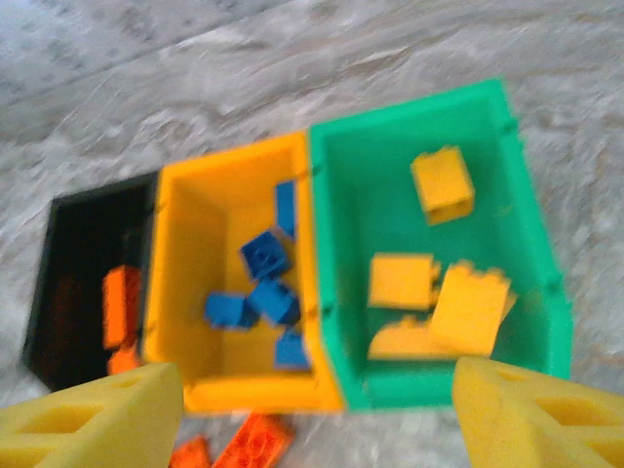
Which one's further back, the green bin located at (x=412, y=106) or the yellow bin located at (x=235, y=157)?
Answer: the yellow bin
Give me the range from the camera to the spot at pixel (x=434, y=304). I need it in centimeters.
Answer: ~24.2cm
Camera distance of the black bin located at (x=83, y=245), in centimeters?
Answer: ~34.2cm
Relative to the camera, is the spot at pixel (x=469, y=102) nearer than the spot at pixel (x=114, y=208)?
Answer: yes
As seen in the photo, which lies farther from the camera: the spot at pixel (x=256, y=50) or the spot at pixel (x=251, y=425)?
Answer: the spot at pixel (x=256, y=50)
If I'm looking through this camera, how far away is the spot at pixel (x=493, y=160), in centimeters?
Answer: ~23.2cm
what is distance between the yellow bin located at (x=235, y=157) and the spot at pixel (x=251, y=425)
I need it in centimeters.
Answer: ~19.1cm
Checking: how far is the black bin located at (x=83, y=245) from the green bin located at (x=412, y=106), in centimeters?
Answer: ~30.3cm
